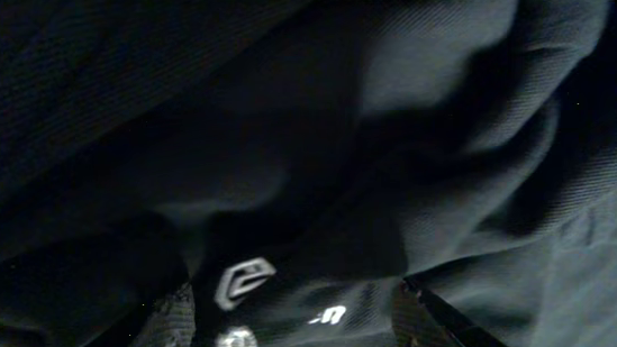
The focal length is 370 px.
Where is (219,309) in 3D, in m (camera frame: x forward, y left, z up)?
(0.102, 0.025, -0.038)

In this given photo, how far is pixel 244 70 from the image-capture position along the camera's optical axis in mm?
85

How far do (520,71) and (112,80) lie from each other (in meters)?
0.103

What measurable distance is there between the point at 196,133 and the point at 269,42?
2.8cm

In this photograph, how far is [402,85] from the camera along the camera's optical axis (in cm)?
10.0

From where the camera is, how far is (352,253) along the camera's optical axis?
102mm

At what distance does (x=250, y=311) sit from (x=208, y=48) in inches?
2.77

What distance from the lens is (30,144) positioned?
0.224 feet

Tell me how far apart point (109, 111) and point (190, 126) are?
0.020 meters

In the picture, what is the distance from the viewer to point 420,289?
0.087 metres

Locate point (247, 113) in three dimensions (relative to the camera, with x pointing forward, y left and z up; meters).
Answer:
(0.092, 0.015, 0.015)

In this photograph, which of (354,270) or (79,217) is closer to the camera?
(79,217)

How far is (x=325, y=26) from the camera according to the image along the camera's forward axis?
0.086 meters

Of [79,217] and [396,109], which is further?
[396,109]

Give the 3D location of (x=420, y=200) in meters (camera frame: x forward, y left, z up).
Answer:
(0.105, -0.032, -0.008)

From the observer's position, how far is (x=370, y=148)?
0.107 m

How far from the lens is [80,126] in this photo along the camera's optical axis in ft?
0.229

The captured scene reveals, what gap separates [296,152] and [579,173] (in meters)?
0.088

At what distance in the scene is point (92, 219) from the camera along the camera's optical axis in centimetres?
8.2

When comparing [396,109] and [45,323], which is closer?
[45,323]

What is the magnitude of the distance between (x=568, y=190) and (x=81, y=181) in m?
0.136
